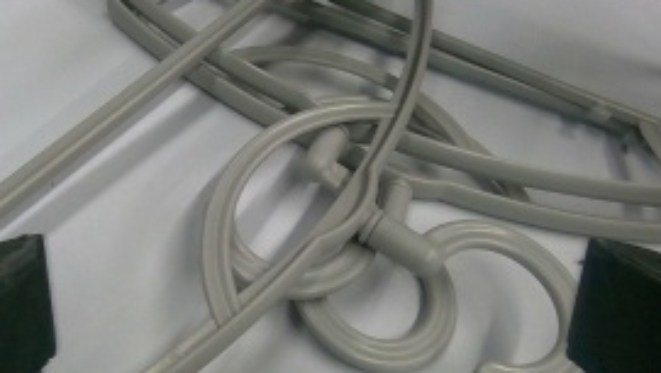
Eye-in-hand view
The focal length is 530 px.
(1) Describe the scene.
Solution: Several grey, plastic-looking pieces with long straight bars and curled ends lie tangled together on a pale surface. Two dark gripper fingers show at the lower left and right edges. The image is slightly blurry.
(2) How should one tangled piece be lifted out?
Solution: Slowly, easing it free of the others
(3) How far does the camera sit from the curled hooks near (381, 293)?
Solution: 0.205 m
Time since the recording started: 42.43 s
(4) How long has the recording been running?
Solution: 42.43 s
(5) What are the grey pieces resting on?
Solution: The grey pieces are resting on a pale, whitish surface.
